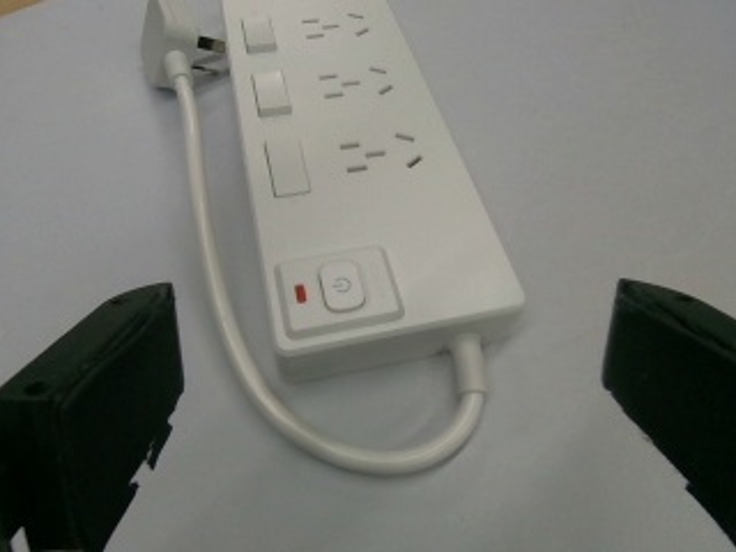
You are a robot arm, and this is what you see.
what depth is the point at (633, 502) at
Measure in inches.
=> 6.4
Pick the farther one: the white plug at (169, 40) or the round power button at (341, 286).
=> white plug
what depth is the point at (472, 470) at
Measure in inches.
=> 6.4
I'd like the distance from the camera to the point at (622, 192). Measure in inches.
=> 9.2
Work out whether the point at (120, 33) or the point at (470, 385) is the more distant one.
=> point at (120, 33)
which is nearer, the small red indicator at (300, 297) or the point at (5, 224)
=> small red indicator at (300, 297)
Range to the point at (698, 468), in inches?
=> 3.1
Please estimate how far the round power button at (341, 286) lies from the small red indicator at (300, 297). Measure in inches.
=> 0.6
